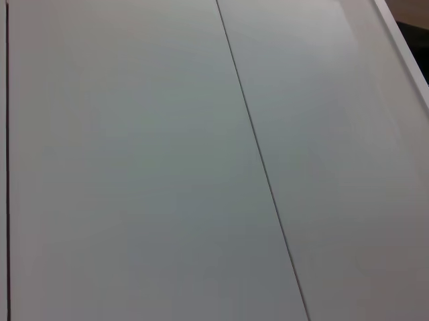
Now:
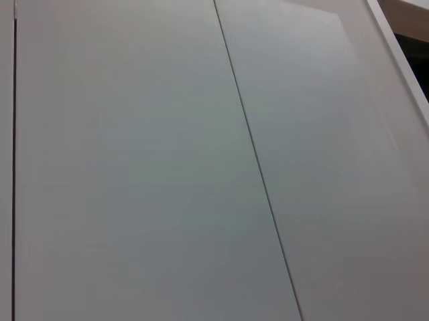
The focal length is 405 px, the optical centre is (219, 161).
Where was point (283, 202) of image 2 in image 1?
[286, 195]
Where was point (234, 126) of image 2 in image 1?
[235, 117]
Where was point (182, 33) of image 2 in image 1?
[181, 22]
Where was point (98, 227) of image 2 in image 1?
[97, 223]
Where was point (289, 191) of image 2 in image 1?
[292, 183]
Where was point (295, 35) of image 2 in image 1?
[297, 23]
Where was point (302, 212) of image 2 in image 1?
[306, 204]
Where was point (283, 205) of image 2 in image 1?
[287, 198]
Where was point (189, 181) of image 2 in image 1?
[190, 174]
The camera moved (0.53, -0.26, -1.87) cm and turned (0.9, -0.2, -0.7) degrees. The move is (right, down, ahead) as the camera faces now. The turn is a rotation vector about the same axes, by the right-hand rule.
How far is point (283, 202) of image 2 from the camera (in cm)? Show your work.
Match in image 1: (286, 195)
Lens distortion: small
Corrected for the turn = (286, 195) rotated by (-0.9, 0.2, 0.7) degrees = (287, 202)
Disparity in x = 287 - 283 = 4 px, too small to triangulate
Depth ≈ 74.0 cm
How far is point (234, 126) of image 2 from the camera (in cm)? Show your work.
Match in image 1: (235, 117)
Lens distortion: small
Corrected for the turn = (235, 117) rotated by (-0.9, 0.2, 0.7) degrees = (237, 124)
Disparity in x = 237 - 234 = 3 px, too small to triangulate
Depth ≈ 77.9 cm
